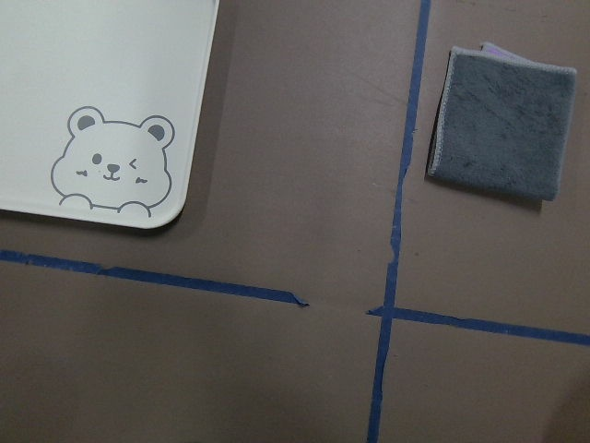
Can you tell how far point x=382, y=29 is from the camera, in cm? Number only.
43.5
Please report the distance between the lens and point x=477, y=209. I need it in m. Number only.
0.412
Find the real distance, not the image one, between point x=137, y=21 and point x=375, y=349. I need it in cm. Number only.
39.5
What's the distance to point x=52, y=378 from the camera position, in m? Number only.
0.379
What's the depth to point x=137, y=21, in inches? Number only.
16.8
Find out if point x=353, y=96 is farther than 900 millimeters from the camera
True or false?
False.
